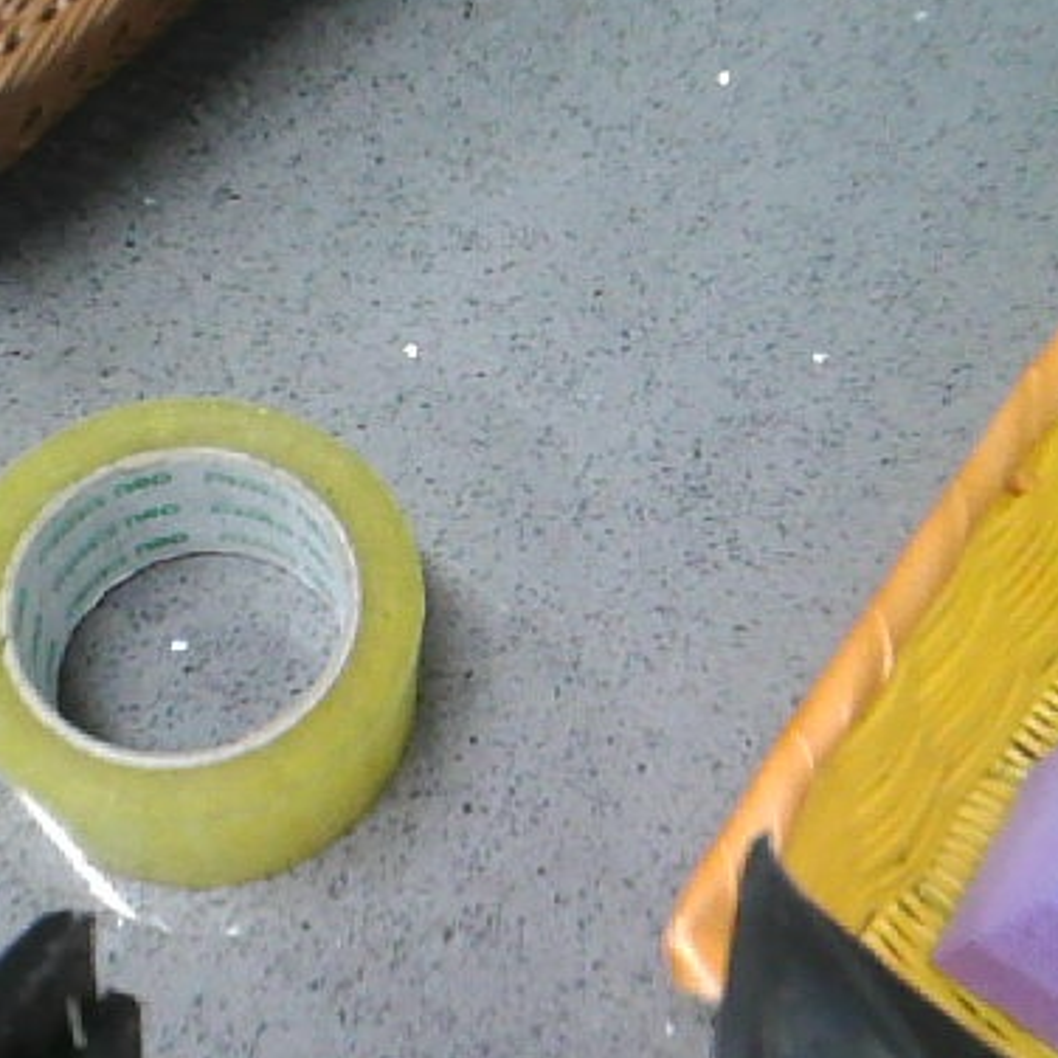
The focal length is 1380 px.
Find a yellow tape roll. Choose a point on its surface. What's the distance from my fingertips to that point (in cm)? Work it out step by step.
Where the fingertips would meet: at (428, 1003), depth ≈ 11.7 cm
Yellow tape roll: at (150, 485), depth ≈ 34.1 cm
Forward = object depth - fingertip depth = 34.1 - 11.7 = 22.4 cm
Right of the fingertips ≈ -6.3 cm
Down from the fingertips ≈ -6.6 cm
Total distance = √(forward² + right² + down²) = √(22.4² + (-6.3)² + (-6.6)²) = 24.2 cm
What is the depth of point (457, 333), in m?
0.408
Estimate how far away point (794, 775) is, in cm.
27.2
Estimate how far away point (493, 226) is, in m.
0.425
